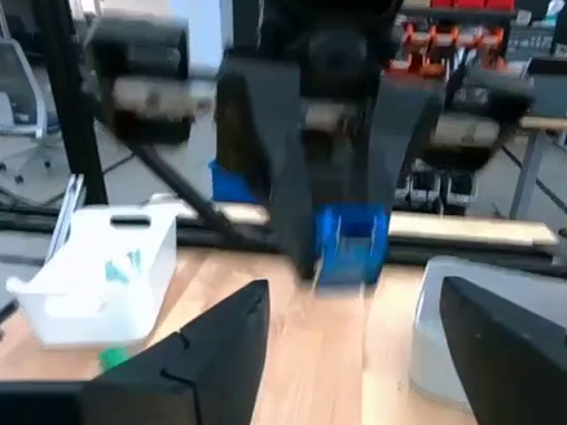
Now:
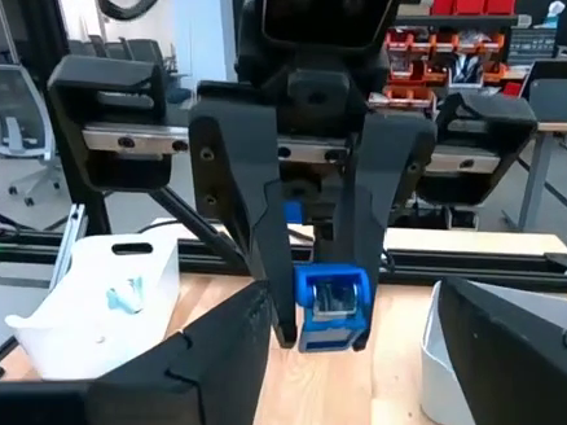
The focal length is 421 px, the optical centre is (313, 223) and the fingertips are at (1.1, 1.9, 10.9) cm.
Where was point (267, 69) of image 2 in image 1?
[288, 34]
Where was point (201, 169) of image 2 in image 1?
[226, 124]
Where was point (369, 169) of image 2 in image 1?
[381, 131]
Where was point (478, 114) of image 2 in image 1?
[482, 82]
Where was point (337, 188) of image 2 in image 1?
[348, 153]
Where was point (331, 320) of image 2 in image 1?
[348, 259]
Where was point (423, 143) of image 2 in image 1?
[432, 108]
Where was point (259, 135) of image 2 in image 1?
[283, 93]
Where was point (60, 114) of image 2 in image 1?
[89, 73]
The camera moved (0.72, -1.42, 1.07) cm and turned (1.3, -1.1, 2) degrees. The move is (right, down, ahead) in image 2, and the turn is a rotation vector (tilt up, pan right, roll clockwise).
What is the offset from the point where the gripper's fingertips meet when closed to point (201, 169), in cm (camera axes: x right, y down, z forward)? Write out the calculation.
Match in image 1: (226, 124)
Lens distortion: small
Corrected for the turn = (226, 124) rotated by (-1.3, 1.1, -2) degrees = (232, 137)
Disparity in y = 137 − 169 = -32 px
Pixels from centre = 137 − 223 = -86 px
Depth = (focal length × move down − pixels from centre × move ahead) / disparity = (421 × (-1.42) − (-86) × 1.07) / (-32) = (-597.82 − (-92.02)) / (-32) = -505.8 / (-32) = 15.8 cm
Right of the camera = (x − centre x) × depth / focal length = (201 − 313) × 15.8 / 421 = -4.2 cm
Down from the camera = (y − centre y) × depth / focal length = (169 − 223) × 15.8 / 421 = -2.0 cm
From the fingertips = (right, down, depth) − fingertips = (-4.2, -2.0, 15.8) − (1.1, 1.9, 10.9) = (-5.3, -3.9, 4.9) cm
Between the fingers? no
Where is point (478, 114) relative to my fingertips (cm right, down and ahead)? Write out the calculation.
Match in image 1: (482, 82)
Lens distortion: small
Corrected for the turn = (482, 82) rotated by (-1.3, 1.1, -2) degrees = (485, 86)
Disparity in y = 86 − 114 = -28 px
Pixels from centre = 86 − 223 = -137 px
Depth = (focal length × move down − pixels from centre × move ahead) / disparity = (421 × (-1.42) − (-137) × 1.07) / (-28) = (-597.82 − (-146.59)) / (-28) = -451.23 / (-28) = 16.1 cm
Right of the camera = (x − centre x) × depth / focal length = (478 − 313) × 16.1 / 421 = 6.3 cm
Down from the camera = (y − centre y) × depth / focal length = (114 − 223) × 16.1 / 421 = -4.2 cm
From the fingertips = (right, down, depth) − fingertips = (6.3, -4.2, 16.1) − (1.1, 1.9, 10.9) = (5.2, -6.1, 5.2) cm
Between the fingers? no
